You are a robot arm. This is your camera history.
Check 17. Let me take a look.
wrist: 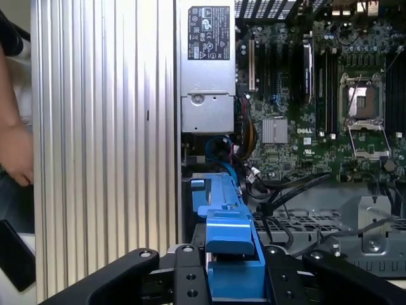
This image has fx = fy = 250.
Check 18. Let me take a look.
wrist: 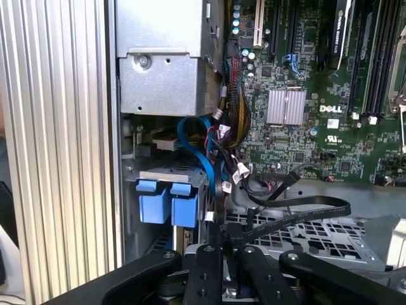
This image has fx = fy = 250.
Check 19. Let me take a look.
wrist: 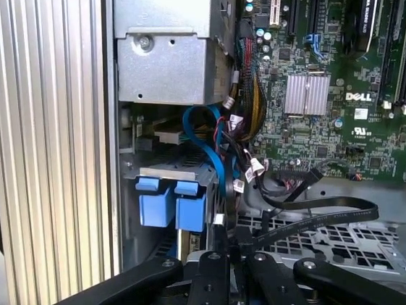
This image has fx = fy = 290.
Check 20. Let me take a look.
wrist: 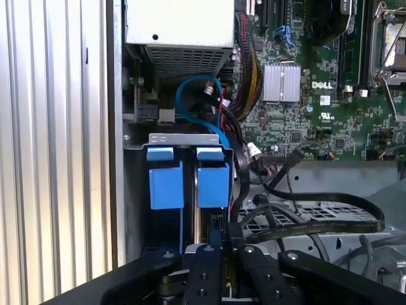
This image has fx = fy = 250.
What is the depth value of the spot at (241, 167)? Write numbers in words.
Twenty centimetres.
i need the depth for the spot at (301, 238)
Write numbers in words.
Twenty-four centimetres.
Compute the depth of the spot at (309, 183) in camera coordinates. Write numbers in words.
Thirty-three centimetres.
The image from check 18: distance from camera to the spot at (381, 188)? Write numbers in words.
Thirty-three centimetres.
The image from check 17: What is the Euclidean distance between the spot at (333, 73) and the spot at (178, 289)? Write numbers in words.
Forty-six centimetres.
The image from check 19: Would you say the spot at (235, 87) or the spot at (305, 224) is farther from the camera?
The spot at (235, 87).
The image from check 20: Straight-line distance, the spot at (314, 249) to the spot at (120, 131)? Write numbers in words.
Twenty-one centimetres.
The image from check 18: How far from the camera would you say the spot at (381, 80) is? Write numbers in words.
Twenty-nine centimetres.
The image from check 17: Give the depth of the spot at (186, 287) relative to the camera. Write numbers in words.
Eight centimetres.
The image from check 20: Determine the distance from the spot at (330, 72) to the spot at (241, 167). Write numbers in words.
Twenty centimetres.
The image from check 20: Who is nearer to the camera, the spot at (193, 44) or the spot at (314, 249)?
The spot at (193, 44).
